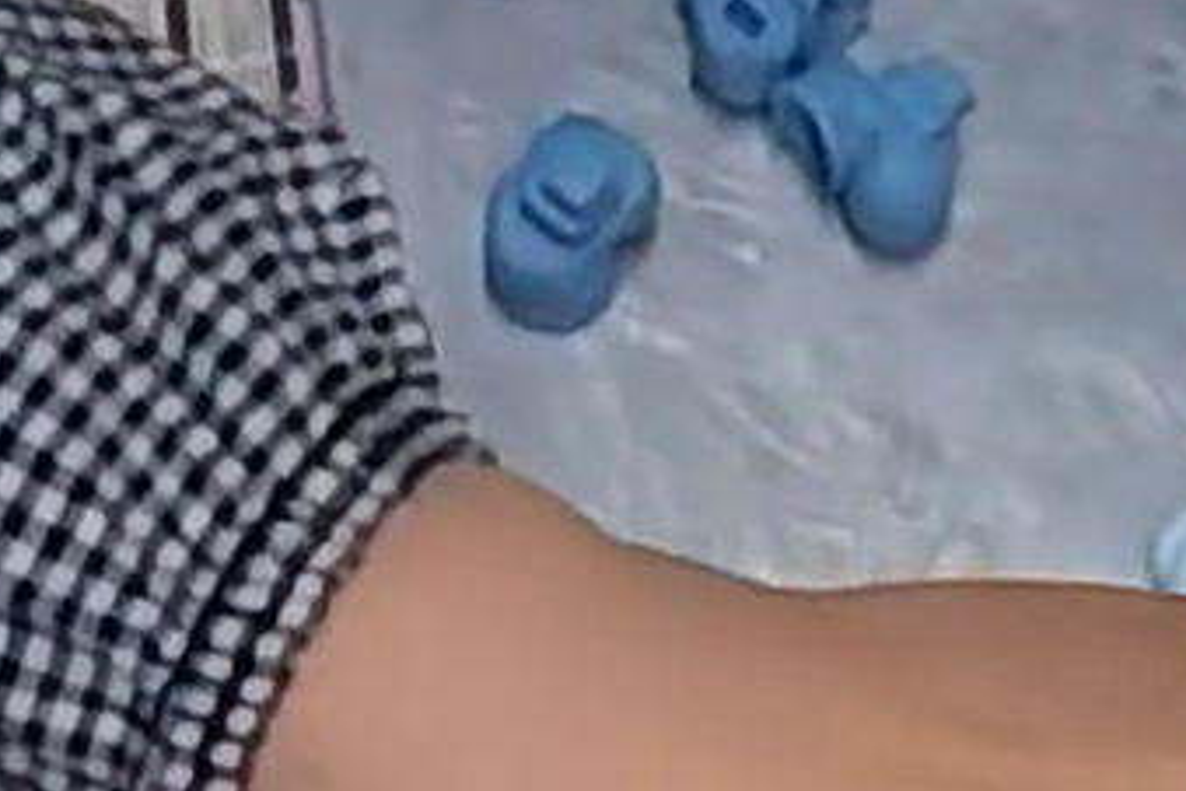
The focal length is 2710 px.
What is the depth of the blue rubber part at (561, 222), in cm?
36.9
